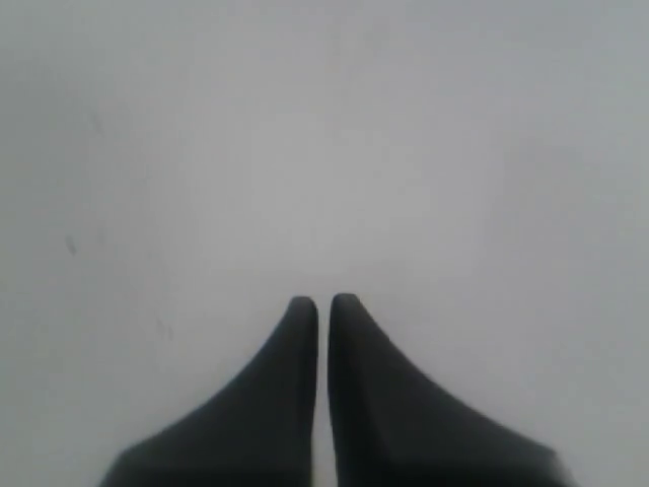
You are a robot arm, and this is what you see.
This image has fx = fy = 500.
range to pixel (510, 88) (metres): 0.219
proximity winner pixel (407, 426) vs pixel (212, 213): pixel (407, 426)
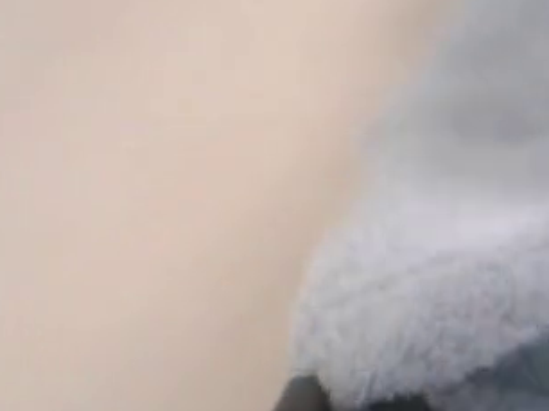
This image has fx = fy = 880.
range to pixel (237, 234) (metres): 0.301
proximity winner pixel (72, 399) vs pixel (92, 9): pixel (72, 399)
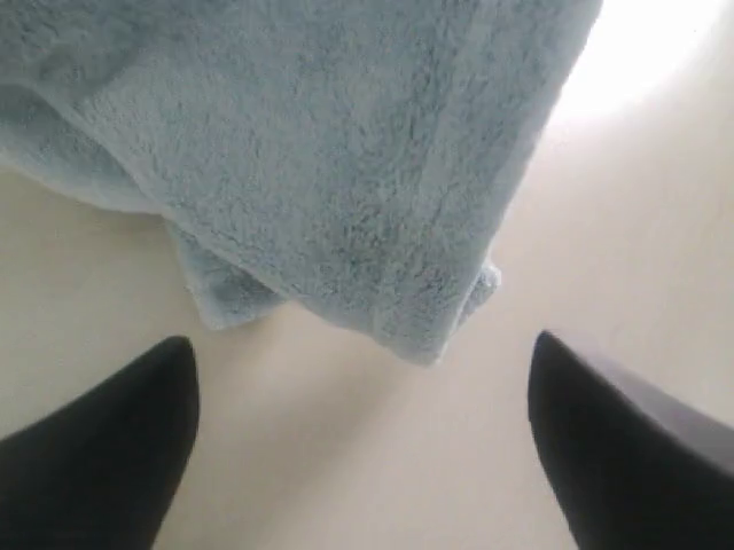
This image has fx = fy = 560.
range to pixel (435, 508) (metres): 0.197
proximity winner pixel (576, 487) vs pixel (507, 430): pixel (576, 487)
